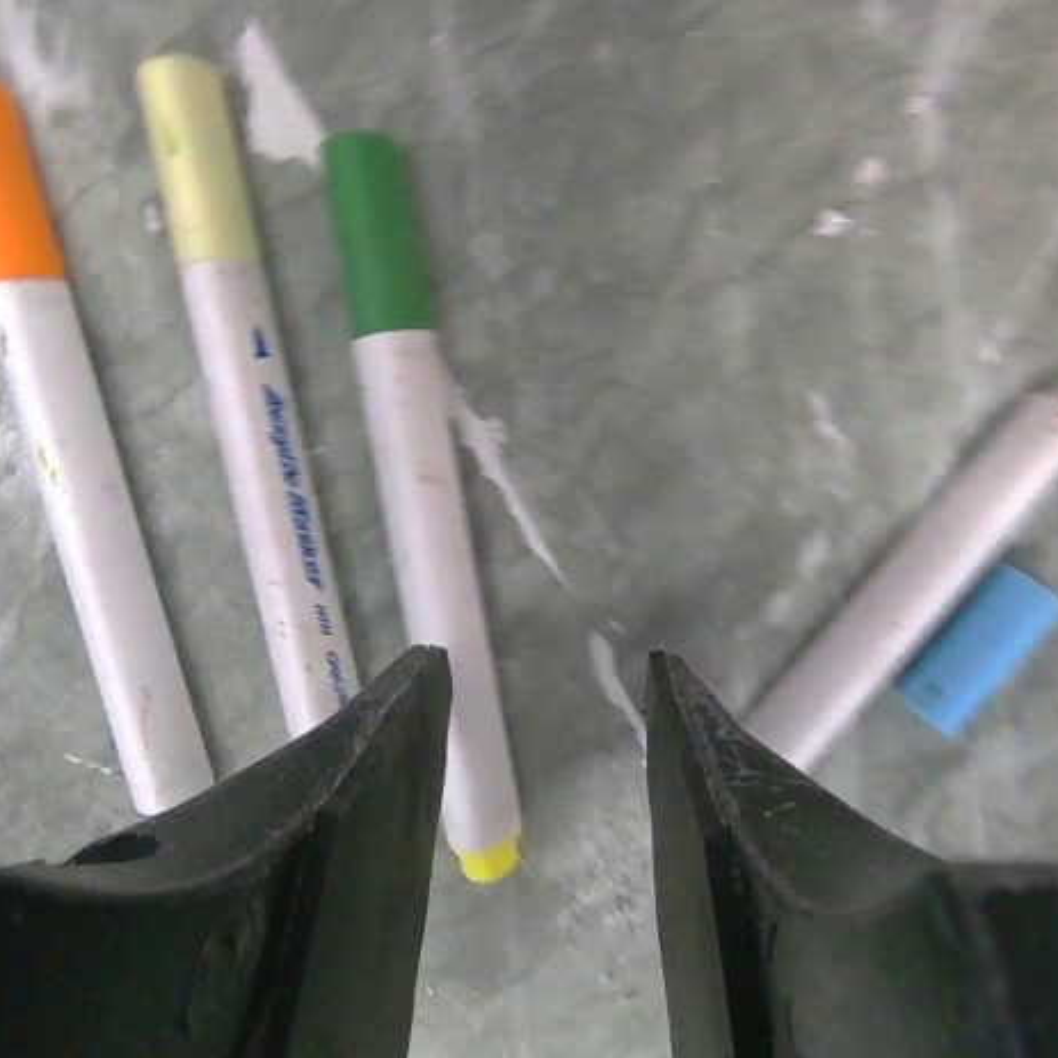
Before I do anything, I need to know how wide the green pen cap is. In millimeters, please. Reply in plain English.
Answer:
Maybe 12 millimetres.
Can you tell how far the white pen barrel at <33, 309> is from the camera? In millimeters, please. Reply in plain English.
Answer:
It's roughly 150 millimetres from the lens.
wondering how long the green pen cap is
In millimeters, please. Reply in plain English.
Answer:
Estimated 30 millimetres.
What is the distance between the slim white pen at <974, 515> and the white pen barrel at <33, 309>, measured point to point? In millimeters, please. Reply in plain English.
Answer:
Around 154 millimetres, point to point.
